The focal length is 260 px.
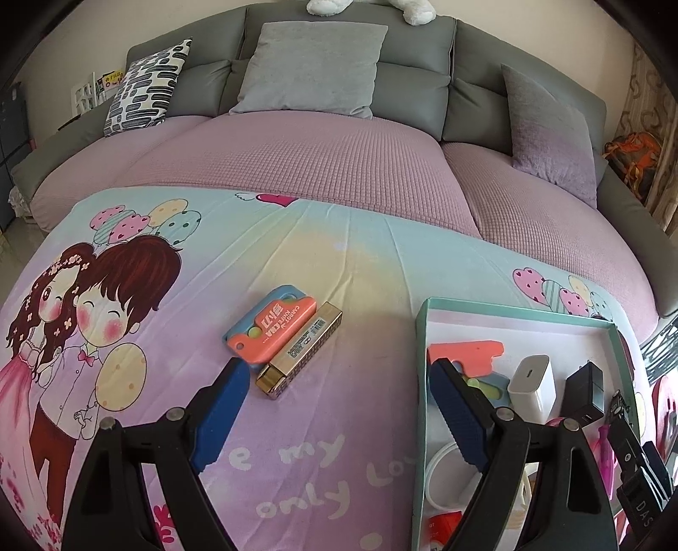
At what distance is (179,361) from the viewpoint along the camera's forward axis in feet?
0.56

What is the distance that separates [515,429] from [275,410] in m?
0.15

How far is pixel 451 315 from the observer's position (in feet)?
0.66

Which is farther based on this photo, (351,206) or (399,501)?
(351,206)

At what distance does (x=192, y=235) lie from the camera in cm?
25.2

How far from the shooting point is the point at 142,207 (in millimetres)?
282

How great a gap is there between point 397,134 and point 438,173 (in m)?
0.21

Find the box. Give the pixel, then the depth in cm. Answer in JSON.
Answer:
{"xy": [513, 312], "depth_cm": 19.4}

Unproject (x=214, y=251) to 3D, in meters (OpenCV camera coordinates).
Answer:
(-0.125, -0.040, 0.240)

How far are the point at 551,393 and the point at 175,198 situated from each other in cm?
47.6

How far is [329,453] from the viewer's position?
14.7cm

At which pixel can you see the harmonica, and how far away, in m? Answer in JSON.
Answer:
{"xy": [298, 350], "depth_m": 0.171}

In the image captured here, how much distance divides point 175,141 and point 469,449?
0.73m

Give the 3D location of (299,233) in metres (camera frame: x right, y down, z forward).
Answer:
(-0.040, -0.061, 0.265)

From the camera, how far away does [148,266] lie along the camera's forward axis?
0.717ft

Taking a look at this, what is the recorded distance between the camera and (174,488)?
4.0 cm

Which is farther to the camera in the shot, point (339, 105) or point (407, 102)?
point (407, 102)

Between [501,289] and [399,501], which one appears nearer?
[399,501]

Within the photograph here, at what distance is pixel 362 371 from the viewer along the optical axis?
185 mm
